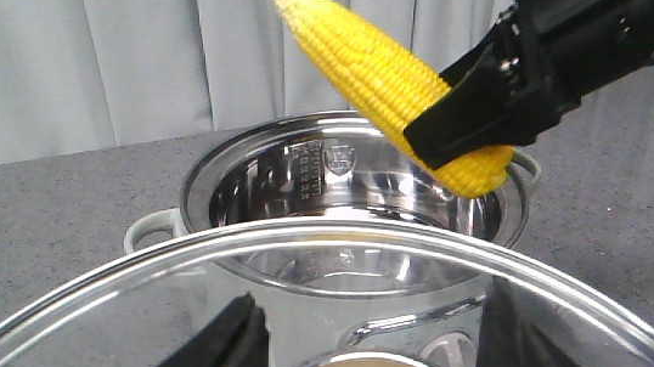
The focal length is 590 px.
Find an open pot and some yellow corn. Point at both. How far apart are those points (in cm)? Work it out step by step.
Open pot: at (300, 184), depth ≈ 50.4 cm
Yellow corn: at (372, 73), depth ≈ 34.4 cm
Offset in the image plane ≈ 8.5 cm
Depth offset = 50.4 - 34.4 = 16.0 cm
Distance = √(offset in the image plane² + depth offset²) = √(8.5² + 16.0²) = 18.1 cm
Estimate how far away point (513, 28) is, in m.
0.311
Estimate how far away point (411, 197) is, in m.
0.514
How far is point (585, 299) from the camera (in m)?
0.180
